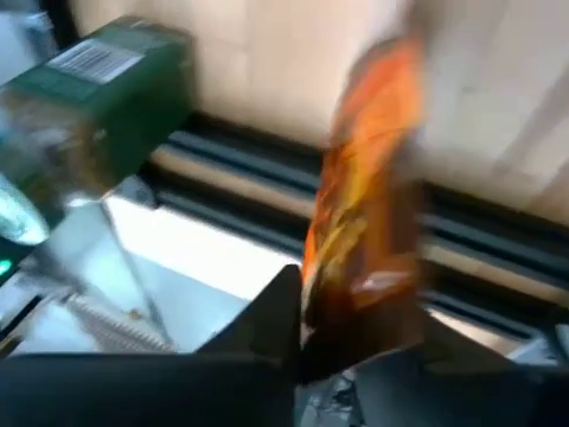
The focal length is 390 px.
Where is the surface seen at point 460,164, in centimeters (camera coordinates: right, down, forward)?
(7.9, -2.2, 17.4)

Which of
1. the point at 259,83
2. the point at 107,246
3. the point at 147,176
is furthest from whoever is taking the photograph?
the point at 107,246

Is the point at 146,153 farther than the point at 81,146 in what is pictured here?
Yes

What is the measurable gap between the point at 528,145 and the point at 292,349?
0.465 ft

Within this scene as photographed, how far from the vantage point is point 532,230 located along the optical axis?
0.565 feet

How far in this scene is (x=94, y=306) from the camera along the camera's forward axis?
12.296ft

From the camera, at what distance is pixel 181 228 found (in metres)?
0.307

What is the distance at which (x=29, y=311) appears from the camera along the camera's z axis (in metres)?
3.889

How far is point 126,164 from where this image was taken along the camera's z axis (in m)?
0.158

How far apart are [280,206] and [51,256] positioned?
3.705 meters

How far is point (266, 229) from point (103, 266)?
3.078m

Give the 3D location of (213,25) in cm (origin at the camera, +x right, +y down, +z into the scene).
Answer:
(-3.1, -8.3, 17.0)

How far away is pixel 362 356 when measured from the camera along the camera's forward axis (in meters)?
0.064

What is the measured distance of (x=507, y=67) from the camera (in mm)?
139

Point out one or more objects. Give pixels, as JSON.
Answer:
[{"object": "red-orange packet", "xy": [364, 237]}]

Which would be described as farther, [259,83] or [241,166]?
[241,166]

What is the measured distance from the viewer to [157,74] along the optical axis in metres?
0.159

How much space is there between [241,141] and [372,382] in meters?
0.144
